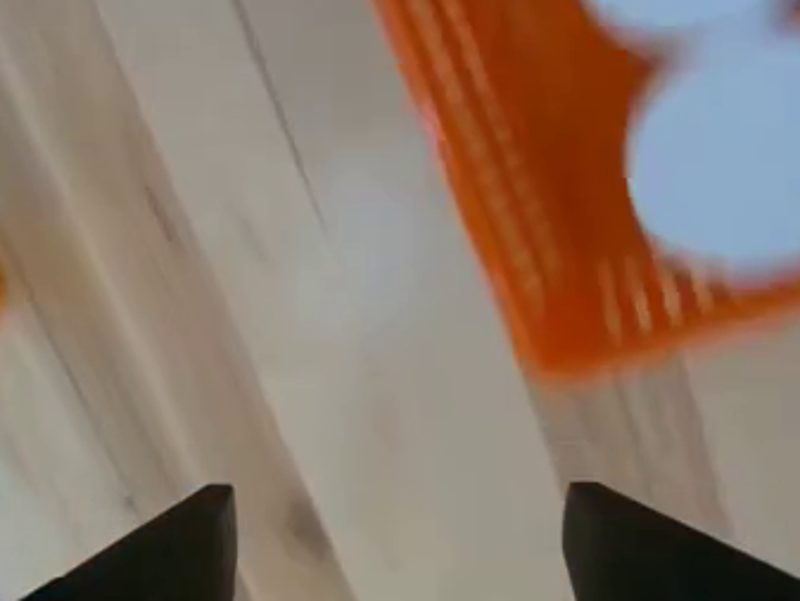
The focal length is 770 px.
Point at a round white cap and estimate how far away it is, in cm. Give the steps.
Position in the image: (763, 143)
Edge pixels: (736, 38), (785, 272)
Apparent size = √((785 - 736)² + (272 - 38)²) = 239 px
Physical size ≈ 4.5 cm
Depth = focal length · physical size / apparent size = 770 · 4.5 / 239 = 14.5 cm
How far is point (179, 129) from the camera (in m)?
0.25
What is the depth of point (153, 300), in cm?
27.6
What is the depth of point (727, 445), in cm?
23.1
